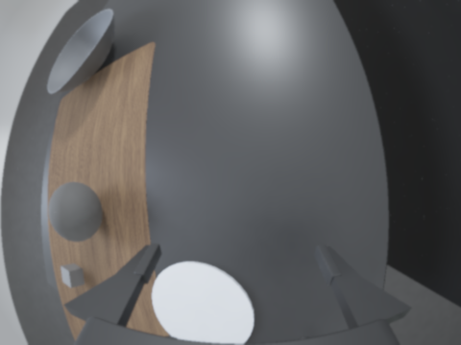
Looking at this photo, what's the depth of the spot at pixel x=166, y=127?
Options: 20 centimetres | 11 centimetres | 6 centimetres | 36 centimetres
20 centimetres
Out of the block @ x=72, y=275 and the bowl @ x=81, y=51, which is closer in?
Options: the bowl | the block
the block
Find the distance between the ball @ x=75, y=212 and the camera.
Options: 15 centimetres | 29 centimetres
15 centimetres
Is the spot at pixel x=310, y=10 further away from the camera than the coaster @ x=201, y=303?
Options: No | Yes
Yes
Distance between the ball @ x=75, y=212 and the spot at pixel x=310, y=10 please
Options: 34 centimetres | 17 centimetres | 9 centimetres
34 centimetres
